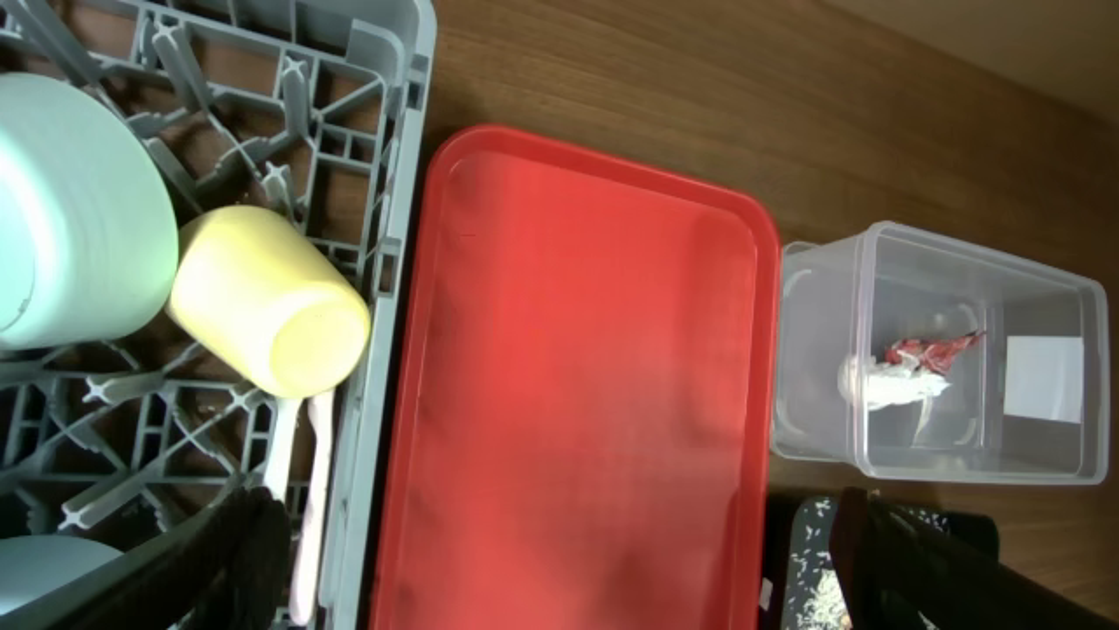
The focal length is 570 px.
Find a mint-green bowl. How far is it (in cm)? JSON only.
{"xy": [70, 210], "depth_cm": 21.0}
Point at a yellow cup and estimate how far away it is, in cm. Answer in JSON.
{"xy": [271, 305], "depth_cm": 23.3}
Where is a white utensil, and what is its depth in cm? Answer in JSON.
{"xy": [313, 506], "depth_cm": 31.5}
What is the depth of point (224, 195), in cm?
33.1
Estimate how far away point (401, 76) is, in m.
0.311
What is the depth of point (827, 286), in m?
0.434
